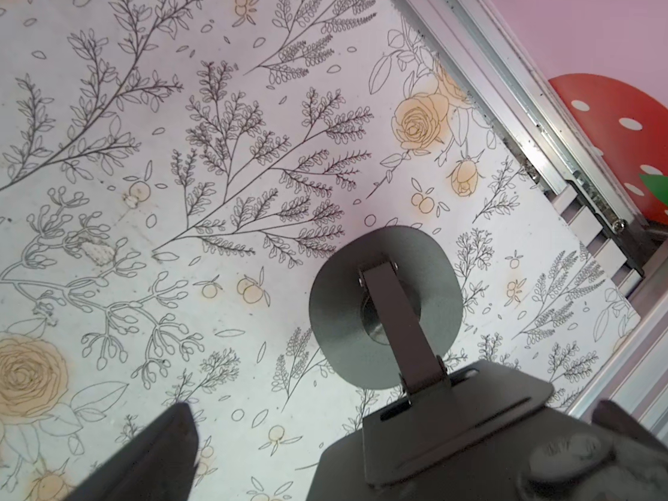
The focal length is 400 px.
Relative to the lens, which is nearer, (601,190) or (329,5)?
(329,5)

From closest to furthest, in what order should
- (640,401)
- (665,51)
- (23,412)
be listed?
(665,51), (23,412), (640,401)

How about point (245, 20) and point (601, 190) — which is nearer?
point (245, 20)

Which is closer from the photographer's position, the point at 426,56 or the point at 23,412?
the point at 426,56

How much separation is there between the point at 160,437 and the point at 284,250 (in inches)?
5.00

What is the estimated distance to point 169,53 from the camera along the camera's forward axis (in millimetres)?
190

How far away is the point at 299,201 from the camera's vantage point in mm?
209

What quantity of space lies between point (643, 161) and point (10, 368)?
13.91 inches

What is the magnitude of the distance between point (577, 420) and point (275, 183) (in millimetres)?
162

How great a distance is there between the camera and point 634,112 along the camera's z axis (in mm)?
197

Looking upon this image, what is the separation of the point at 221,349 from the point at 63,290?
0.075 m

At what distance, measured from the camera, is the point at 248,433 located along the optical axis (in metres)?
0.234

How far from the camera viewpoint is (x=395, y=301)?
0.193m

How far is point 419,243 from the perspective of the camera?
21.7 centimetres

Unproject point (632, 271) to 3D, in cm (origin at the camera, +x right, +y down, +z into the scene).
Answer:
(20.5, 1.4, 25.4)

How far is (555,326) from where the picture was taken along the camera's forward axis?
23.8 centimetres

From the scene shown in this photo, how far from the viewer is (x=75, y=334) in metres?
0.215

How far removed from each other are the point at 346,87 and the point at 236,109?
55 millimetres

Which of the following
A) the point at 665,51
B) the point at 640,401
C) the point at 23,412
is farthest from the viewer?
the point at 640,401

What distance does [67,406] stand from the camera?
0.222m

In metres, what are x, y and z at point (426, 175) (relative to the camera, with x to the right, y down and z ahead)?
(0.051, -0.038, 0.211)

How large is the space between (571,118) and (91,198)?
0.925 feet

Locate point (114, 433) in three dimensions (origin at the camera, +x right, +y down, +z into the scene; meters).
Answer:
(-0.105, 0.082, 0.227)
